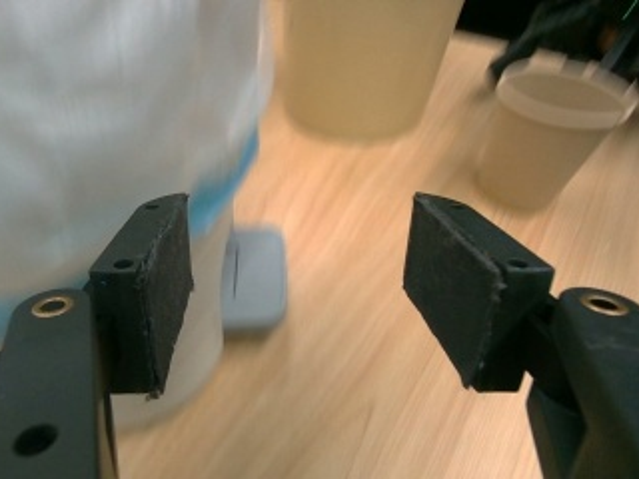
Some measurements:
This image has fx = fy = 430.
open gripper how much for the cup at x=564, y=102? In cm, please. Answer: 7.4
